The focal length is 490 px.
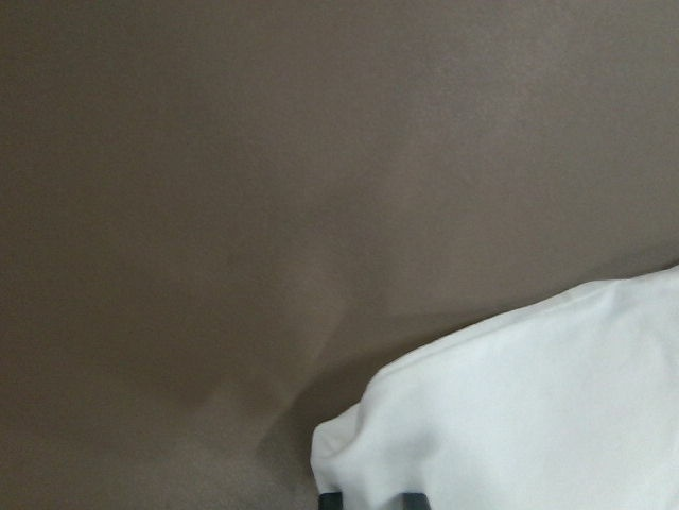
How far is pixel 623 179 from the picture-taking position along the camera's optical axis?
0.620 ft

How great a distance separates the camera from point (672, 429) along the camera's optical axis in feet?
0.630

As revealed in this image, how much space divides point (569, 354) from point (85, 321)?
16.0 cm

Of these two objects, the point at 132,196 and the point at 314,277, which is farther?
the point at 314,277

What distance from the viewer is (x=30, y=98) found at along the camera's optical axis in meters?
0.124

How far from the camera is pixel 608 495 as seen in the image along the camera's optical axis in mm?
183

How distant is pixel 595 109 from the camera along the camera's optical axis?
0.180 m

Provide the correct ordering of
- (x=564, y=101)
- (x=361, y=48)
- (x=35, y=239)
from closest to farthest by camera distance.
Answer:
(x=35, y=239) < (x=361, y=48) < (x=564, y=101)

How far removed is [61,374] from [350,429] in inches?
3.34

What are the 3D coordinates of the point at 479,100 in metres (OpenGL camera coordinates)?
(0.046, 0.052, -0.164)

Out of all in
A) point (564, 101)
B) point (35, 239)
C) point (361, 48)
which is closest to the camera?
point (35, 239)

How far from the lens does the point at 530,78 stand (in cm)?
16.9

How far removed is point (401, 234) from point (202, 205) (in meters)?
0.064

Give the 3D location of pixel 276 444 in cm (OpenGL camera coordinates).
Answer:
(-2.0, -6.0, -15.9)

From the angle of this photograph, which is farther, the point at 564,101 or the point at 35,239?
the point at 564,101

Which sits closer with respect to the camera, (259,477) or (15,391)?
(15,391)

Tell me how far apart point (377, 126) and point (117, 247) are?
8.4cm

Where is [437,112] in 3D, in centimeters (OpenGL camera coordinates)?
(3.2, 4.7, -16.0)

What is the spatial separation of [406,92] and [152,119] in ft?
0.251

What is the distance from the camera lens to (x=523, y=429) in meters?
0.172

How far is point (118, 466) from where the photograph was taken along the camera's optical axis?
144 mm

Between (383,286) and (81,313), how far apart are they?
3.54 inches

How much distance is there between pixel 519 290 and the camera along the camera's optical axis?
7.12 inches
